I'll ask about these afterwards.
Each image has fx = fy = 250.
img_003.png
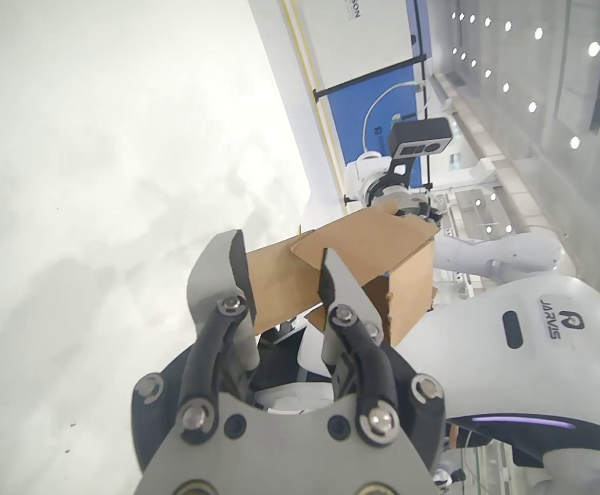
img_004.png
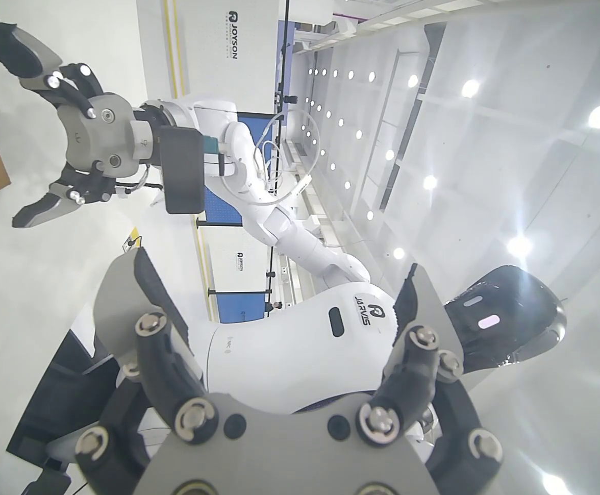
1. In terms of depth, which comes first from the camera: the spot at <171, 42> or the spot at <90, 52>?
The spot at <90, 52>
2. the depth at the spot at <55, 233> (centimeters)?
31 cm
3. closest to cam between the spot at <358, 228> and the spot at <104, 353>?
The spot at <104, 353>
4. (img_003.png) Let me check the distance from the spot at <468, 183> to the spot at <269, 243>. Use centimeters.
658 cm
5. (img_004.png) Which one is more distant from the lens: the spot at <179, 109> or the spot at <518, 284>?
The spot at <518, 284>
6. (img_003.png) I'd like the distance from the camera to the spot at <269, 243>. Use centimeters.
57 cm
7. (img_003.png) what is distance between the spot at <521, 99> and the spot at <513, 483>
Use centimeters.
698 cm
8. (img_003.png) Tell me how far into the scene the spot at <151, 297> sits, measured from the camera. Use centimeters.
29 cm
